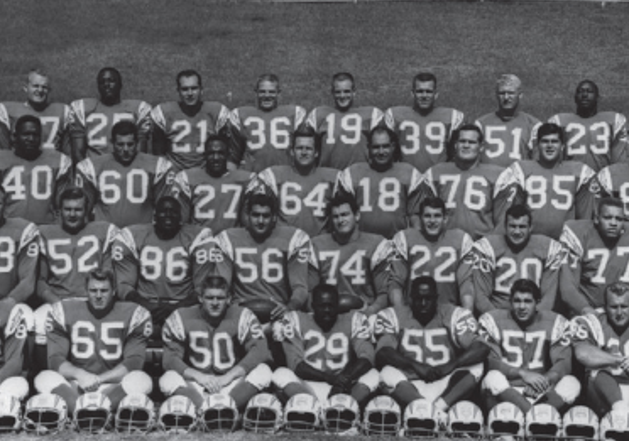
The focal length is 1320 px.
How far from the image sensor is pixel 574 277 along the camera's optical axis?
8.28 meters

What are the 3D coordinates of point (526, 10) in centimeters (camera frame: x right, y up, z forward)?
(392, 387, 2421)

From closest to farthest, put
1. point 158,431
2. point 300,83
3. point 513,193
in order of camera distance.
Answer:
1. point 158,431
2. point 513,193
3. point 300,83

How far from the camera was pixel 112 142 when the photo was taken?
9066mm

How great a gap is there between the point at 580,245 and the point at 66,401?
10.8 ft

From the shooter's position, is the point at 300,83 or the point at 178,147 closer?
the point at 178,147

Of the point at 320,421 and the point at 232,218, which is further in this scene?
the point at 232,218

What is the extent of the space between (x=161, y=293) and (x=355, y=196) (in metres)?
1.46

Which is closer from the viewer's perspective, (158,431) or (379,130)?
(158,431)

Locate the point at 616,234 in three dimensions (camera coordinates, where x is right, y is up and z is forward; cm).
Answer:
(189, -9, 824)

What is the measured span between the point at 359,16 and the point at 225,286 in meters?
16.4

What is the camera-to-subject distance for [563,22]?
23.9 meters

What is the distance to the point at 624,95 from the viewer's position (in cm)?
1962

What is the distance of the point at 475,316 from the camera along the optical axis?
26.8 ft

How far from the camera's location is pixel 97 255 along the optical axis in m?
8.50

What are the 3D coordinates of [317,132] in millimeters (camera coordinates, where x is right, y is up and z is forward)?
(19, 643, 9669)

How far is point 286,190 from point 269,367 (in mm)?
1546

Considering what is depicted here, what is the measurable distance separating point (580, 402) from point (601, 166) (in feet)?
7.82

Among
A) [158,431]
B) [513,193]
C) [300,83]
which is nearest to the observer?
[158,431]

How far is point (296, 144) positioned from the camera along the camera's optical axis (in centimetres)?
903

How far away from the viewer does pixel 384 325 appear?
8.00 meters

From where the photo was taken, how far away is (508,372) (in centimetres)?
783

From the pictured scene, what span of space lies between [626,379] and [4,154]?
4.35 metres
